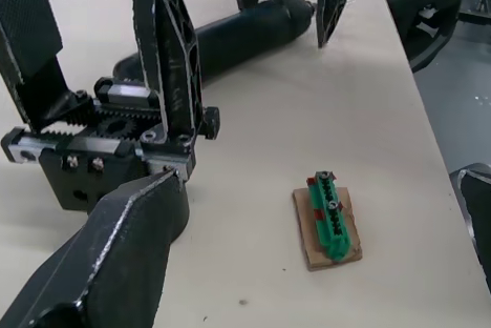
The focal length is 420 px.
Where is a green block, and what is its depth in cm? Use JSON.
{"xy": [332, 228], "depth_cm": 19.6}
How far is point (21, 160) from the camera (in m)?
0.168
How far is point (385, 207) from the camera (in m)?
0.227
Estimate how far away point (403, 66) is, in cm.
33.8
